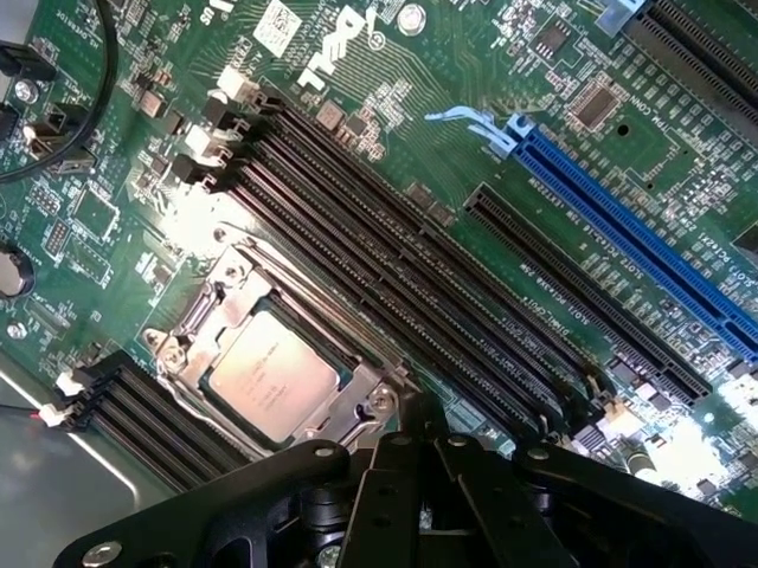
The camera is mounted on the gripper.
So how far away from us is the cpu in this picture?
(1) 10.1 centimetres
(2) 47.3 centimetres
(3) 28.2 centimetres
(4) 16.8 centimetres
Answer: (4)
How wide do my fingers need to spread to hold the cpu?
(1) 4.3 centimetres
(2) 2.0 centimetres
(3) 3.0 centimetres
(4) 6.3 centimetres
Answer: (1)
